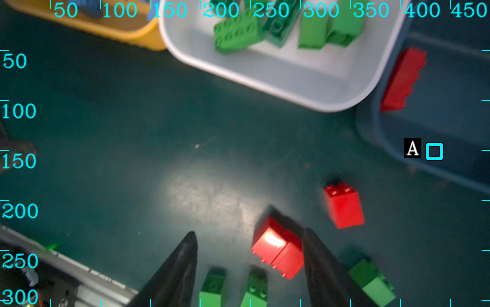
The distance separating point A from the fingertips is 11 inches.
